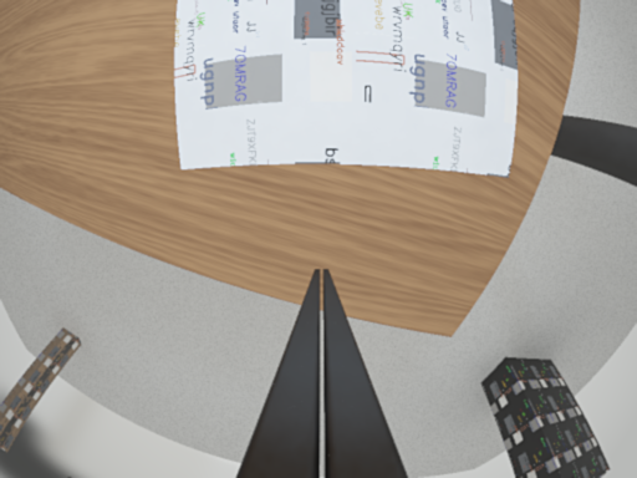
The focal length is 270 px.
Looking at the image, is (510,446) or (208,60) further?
(510,446)

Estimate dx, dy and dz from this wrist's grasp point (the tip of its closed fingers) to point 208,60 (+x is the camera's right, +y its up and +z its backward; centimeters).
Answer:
(-9.1, 16.1, -4.7)

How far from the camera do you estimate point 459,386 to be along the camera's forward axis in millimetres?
1751

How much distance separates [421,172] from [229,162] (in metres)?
0.158

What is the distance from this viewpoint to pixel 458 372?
5.460 ft

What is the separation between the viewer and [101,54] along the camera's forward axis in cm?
15.8

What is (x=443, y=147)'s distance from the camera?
19.3 centimetres

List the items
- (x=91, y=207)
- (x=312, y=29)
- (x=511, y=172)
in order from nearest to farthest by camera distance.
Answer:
(x=312, y=29) < (x=511, y=172) < (x=91, y=207)

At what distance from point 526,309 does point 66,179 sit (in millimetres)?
2163

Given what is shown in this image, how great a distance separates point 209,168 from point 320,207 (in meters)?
0.101

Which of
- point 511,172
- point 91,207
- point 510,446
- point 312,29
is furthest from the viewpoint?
point 510,446

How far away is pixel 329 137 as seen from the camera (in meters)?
0.196

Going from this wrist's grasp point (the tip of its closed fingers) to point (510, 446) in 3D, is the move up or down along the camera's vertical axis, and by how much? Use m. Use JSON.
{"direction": "down", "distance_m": 1.442}

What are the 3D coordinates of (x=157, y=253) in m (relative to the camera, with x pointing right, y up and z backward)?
(-0.173, -0.015, -0.250)

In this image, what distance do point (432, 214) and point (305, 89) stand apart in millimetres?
148

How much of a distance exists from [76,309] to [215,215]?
2621mm

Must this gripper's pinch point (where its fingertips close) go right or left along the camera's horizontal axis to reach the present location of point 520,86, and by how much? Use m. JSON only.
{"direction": "right", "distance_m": 0.177}

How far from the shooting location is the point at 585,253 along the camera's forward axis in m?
1.190

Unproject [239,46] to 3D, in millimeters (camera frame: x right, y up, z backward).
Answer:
(-62, 151, -166)

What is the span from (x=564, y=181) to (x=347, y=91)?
62.98 inches

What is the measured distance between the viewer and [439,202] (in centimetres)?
21.3

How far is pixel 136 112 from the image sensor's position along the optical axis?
0.615 feet

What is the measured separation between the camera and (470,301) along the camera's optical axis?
25.8cm

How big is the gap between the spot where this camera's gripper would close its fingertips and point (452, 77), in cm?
18.5

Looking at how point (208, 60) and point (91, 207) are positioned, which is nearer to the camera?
point (208, 60)

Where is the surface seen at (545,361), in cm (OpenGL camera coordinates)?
(205.4, -110.9, -161.2)
